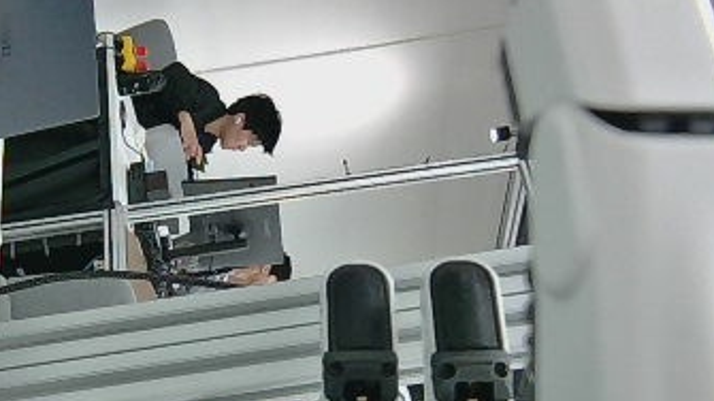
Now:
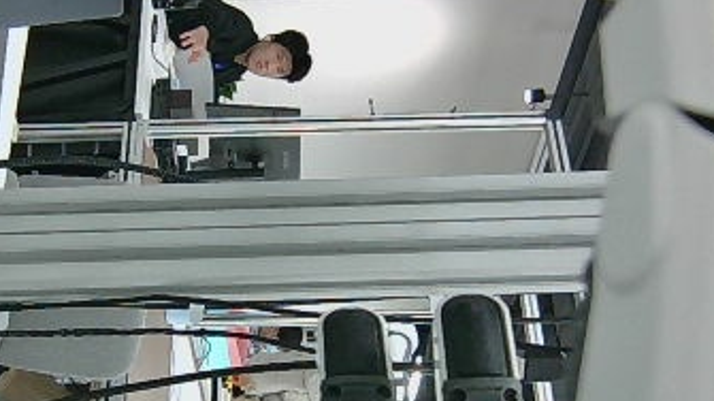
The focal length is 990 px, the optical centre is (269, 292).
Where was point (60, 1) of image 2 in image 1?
[34, 110]
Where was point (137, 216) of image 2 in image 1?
[143, 334]
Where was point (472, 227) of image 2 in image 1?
hidden
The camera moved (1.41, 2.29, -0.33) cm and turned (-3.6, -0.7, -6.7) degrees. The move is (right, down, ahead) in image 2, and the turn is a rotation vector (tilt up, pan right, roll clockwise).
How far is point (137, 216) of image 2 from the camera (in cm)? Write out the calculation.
In image 1: (143, 334)
Lens distortion: small
Without the rotation = (143, 334) rotated by (3.6, 0.7, 6.7) degrees = (155, 258)
Shift in y = 258 - 216 = 42 px
Pixels from centre = 258 - 292 = -34 px
Depth = (focal length * move down - pixels from centre * move ahead) / shift = (990 * 2.29 - (-34) * (-0.33)) / 42 = (2267.1 - 11.22) / 42 = 2255.88 / 42 = 53.7 cm
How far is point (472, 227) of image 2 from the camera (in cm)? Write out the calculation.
In image 1: hidden, so can't triangulate
Estimated depth ~ 53.1 cm
